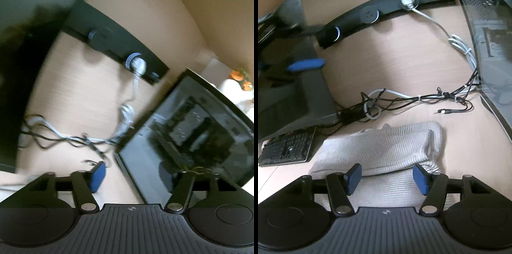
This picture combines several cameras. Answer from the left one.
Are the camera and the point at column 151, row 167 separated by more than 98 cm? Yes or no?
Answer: no
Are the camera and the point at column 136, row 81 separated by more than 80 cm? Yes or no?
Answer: no
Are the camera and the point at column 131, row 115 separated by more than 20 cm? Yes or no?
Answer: yes
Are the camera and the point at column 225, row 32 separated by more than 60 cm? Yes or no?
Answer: no
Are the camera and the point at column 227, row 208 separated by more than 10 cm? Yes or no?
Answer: no
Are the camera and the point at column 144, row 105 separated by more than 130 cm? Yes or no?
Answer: no
